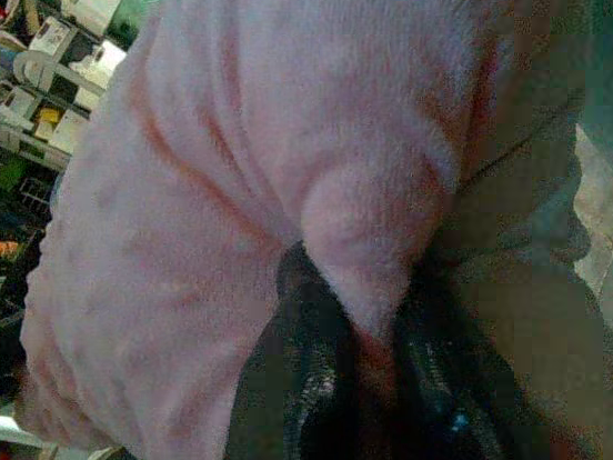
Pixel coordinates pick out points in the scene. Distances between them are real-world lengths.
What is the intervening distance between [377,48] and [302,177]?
23 millimetres

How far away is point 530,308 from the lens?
99 millimetres

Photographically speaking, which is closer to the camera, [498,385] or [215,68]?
[498,385]

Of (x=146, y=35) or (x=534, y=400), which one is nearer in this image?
(x=534, y=400)

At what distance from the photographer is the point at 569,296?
105 millimetres

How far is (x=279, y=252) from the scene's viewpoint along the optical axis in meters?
0.104

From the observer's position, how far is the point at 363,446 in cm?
6.8

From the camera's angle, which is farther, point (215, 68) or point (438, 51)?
point (215, 68)

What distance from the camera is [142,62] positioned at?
0.135m

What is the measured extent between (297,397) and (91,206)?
0.104 meters

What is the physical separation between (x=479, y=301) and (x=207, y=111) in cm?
7.4

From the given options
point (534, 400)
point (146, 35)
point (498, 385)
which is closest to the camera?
point (498, 385)

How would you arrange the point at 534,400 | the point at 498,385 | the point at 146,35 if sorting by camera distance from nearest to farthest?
1. the point at 498,385
2. the point at 534,400
3. the point at 146,35

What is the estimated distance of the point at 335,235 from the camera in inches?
2.71

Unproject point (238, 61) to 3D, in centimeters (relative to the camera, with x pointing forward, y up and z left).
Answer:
(9.1, 3.4, 1.4)

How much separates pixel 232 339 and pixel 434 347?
5.2cm

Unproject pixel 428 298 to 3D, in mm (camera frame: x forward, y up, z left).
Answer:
(68, -10, -19)

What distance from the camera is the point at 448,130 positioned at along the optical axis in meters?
0.068

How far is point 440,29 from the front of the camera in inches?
2.59

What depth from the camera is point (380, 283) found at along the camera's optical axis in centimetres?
6.9

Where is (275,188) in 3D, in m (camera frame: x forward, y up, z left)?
(0.087, 0.008, 0.006)

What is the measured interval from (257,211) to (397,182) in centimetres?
4.5

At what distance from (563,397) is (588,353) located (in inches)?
0.58
